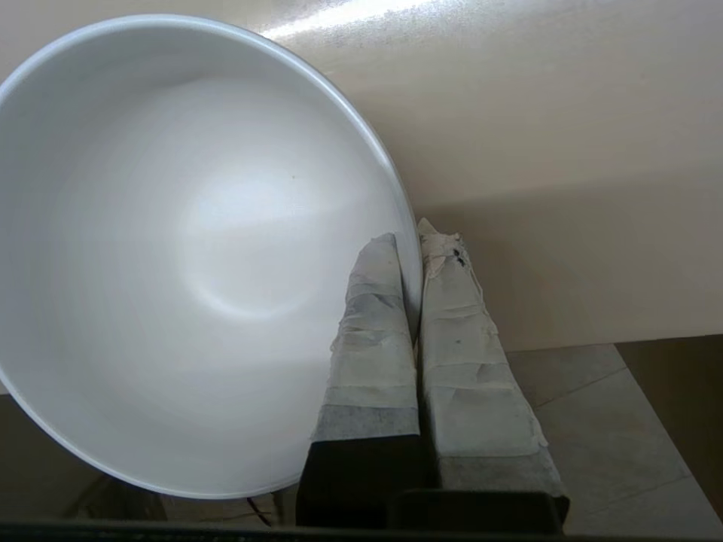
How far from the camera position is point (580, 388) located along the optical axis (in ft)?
3.824

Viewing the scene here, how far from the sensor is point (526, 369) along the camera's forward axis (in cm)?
117.8

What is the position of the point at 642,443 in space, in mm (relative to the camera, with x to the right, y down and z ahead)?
(691, 426, 1180)

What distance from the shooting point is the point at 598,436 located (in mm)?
1200

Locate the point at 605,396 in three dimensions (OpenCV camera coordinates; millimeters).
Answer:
(588, 302, 1158)

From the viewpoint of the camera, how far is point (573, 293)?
0.628 feet

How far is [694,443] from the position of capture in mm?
560

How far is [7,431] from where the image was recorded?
3.636 ft

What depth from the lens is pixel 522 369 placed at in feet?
3.887

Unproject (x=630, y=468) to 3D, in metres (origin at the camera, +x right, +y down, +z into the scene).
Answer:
(0.682, 0.501, 1.213)

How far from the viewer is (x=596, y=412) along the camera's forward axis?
1177mm

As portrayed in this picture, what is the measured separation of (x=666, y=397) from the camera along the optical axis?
63.6 centimetres
